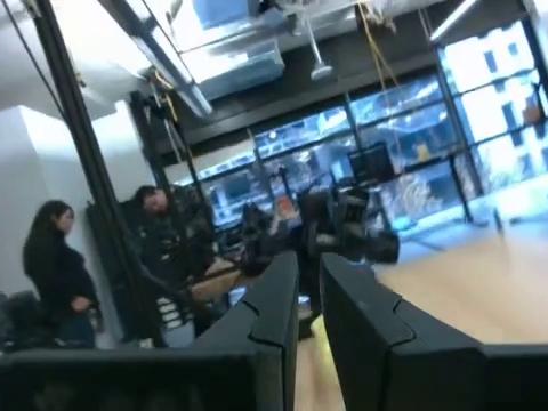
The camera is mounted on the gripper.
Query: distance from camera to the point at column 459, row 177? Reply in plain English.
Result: It's roughly 4.45 metres from the lens.
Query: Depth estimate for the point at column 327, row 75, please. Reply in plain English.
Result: Close to 4.56 metres.
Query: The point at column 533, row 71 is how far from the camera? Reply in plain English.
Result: 4.24 metres or so.
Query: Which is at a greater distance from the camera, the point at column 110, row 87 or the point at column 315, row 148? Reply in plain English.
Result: Farther: the point at column 315, row 148
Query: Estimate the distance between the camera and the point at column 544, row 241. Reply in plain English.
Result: Depth: 0.43 metres.
